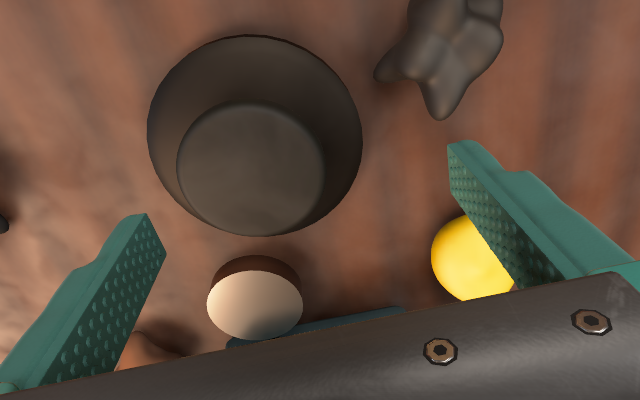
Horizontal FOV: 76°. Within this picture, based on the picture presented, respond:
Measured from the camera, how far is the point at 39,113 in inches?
8.01

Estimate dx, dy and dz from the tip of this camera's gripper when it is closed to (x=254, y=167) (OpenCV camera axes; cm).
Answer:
(-2.1, -1.5, 2.9)

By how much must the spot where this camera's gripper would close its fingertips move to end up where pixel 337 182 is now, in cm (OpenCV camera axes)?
(1.7, -1.0, 6.7)

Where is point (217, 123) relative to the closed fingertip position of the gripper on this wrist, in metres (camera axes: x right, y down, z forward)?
(-0.035, -0.032, 0.018)

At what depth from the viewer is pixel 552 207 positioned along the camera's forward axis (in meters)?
0.100

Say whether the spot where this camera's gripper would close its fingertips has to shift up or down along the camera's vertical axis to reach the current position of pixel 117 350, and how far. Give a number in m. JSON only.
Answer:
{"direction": "down", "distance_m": 0.042}

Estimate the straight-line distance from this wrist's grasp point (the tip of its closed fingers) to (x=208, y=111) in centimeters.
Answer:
5.8

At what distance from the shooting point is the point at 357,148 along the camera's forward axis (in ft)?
0.696

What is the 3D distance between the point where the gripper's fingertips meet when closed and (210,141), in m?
0.051

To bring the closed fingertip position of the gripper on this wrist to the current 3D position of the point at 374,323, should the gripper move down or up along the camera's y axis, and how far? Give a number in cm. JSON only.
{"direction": "down", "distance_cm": 1.9}

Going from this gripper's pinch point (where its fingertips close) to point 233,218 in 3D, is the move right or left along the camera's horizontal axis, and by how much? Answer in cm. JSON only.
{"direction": "left", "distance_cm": 3.3}

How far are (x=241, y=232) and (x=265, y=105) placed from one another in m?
0.064

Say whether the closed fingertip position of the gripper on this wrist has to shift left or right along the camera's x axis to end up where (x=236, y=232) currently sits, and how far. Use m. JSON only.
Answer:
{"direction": "left", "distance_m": 0.033}

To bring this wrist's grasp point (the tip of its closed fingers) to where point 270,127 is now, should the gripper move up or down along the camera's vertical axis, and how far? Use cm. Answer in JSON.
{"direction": "up", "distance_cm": 3.1}

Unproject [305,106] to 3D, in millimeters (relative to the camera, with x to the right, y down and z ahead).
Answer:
(-7, -45, 197)

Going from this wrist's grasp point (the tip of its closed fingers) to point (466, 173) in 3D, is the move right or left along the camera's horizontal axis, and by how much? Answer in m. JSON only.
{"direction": "right", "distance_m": 0.054}

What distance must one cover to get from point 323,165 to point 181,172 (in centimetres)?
6.3

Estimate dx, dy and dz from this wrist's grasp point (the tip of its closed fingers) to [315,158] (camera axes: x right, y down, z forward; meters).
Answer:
(0.006, -0.019, 0.028)

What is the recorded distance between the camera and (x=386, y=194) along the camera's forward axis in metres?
0.239

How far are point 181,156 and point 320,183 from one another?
6.2cm
